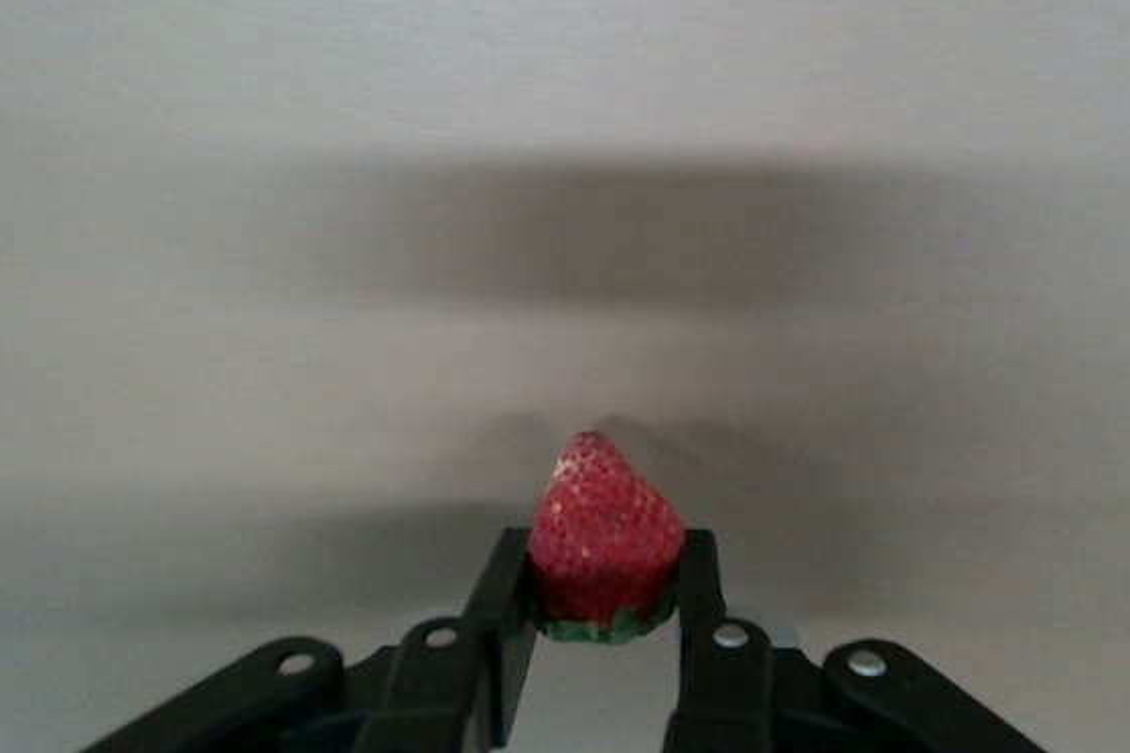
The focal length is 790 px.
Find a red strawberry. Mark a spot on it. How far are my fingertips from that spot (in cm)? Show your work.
Where the fingertips would meet: pixel (604, 576), depth: about 16.4 cm
Red strawberry: pixel (609, 534), depth: about 13.8 cm
Forward = object depth - fingertip depth = 13.8 - 16.4 = -2.6 cm
Right of the fingertips: about 0.3 cm
Down from the fingertips: about -1.7 cm
Distance = sqrt(forward^2 + right^2 + down^2) = sqrt((-2.6)^2 + 0.3^2 + (-1.7)^2) = 3.1 cm
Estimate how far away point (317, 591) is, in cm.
17.3
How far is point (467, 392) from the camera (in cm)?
16.4
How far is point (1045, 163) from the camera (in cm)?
15.9
